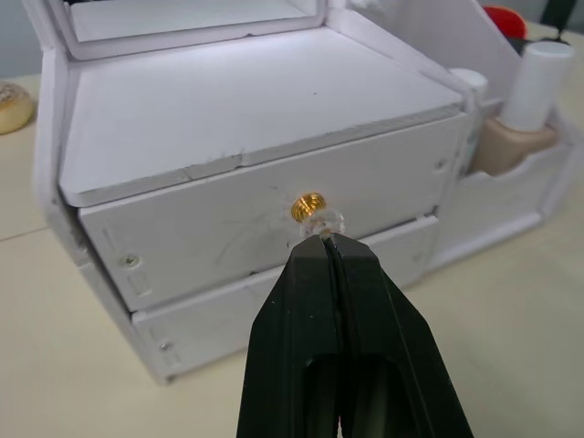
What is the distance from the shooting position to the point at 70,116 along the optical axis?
146 millimetres

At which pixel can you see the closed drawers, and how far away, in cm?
[265,219], 13.5 cm

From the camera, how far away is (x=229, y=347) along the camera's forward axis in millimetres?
176

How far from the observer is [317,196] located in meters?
0.14

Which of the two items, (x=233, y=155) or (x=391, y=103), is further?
(x=391, y=103)

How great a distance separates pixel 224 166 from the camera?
0.386 feet

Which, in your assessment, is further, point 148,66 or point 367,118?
point 148,66

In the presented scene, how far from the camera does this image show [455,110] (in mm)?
148

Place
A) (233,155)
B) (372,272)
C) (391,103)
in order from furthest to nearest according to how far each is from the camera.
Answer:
(391,103) > (233,155) > (372,272)

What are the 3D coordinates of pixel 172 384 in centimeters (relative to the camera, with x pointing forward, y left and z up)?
(17.8, 5.9, -8.4)

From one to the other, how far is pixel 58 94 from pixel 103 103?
1.8 centimetres

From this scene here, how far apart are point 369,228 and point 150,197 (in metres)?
0.10

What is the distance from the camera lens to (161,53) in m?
0.21

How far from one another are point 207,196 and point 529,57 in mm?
192

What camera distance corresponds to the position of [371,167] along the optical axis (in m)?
0.14

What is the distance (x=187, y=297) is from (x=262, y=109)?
8.1cm

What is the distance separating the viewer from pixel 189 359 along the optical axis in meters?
0.17

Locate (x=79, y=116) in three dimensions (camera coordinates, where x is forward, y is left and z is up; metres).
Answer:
(0.146, 0.086, 0.040)
